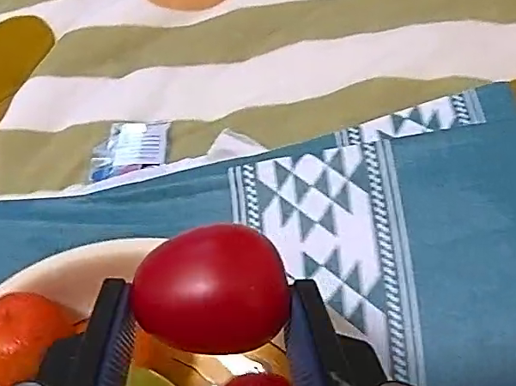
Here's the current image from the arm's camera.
**Dragging a cursor across the photo from the right edge to the left edge, which would it pass first, the orange at column 15, row 333 or the red tomato at column 210, row 290?**
the red tomato

**With 12 o'clock as straight ahead, which is closer to the direction of the orange at column 15, row 333 for a viewer at the camera looking where it looks: 9 o'clock or 3 o'clock?**
9 o'clock

**In 'the orange at column 15, row 333 is ___ the camera than the red tomato at column 210, row 290', which phrase, farther from or closer to, would make the sentence wrong?**
closer to

